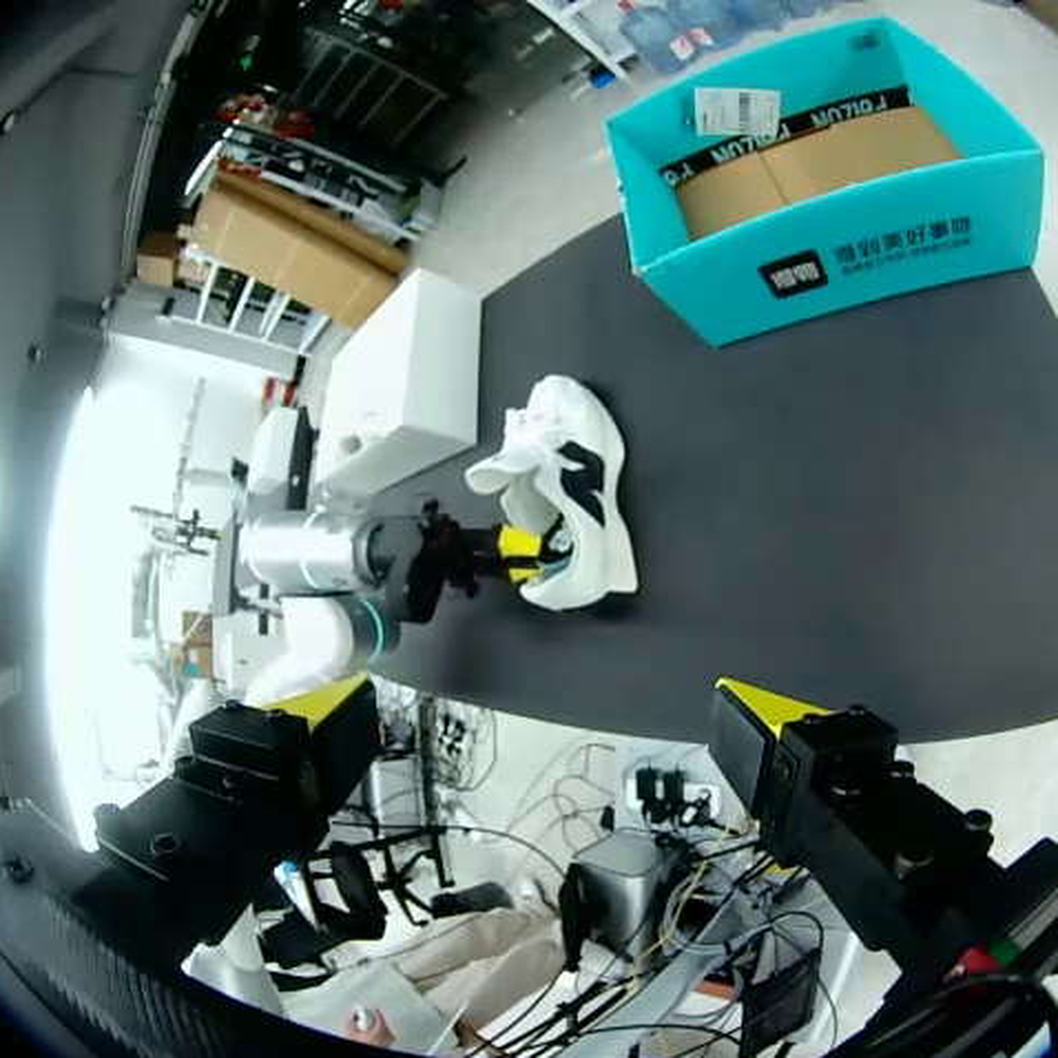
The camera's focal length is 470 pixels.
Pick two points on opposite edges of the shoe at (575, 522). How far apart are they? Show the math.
True size ≈ 22.5 cm
Endpoints: (520, 410), (609, 591)
Size in pixels = sqrt((609 - 520)^2 + (591 - 410)^2) = 202 px
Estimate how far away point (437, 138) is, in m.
3.603
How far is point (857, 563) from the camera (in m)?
0.342
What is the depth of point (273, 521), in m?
0.530
